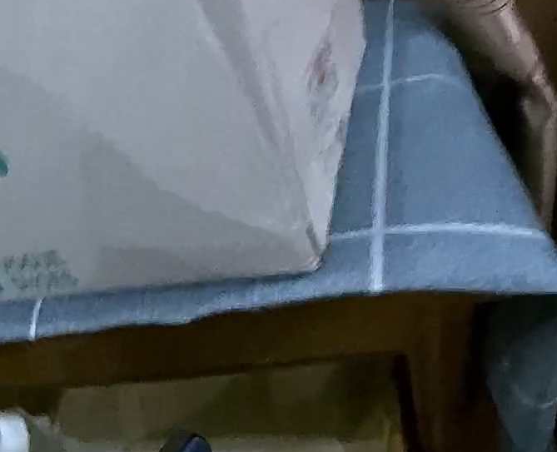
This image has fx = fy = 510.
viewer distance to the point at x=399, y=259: 14.3 cm
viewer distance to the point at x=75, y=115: 12.5 cm
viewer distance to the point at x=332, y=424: 34.9 cm
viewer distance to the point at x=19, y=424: 20.5 cm
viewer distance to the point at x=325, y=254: 15.1 cm
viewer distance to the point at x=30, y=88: 12.1 cm
